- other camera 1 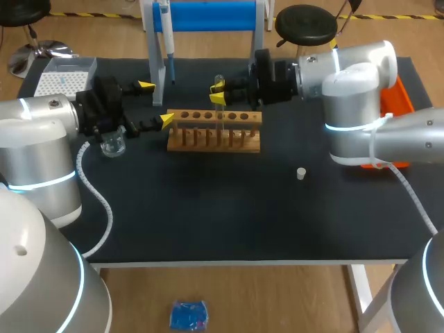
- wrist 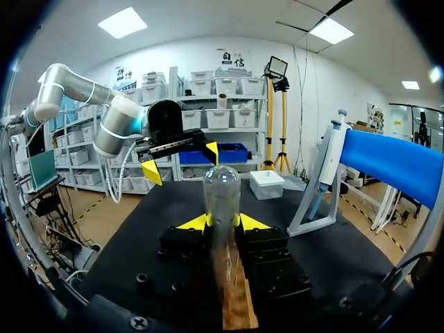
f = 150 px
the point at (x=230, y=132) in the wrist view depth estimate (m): 2.29
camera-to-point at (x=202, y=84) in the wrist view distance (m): 1.65
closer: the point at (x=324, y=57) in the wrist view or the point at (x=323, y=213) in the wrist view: point at (x=323, y=213) in the wrist view
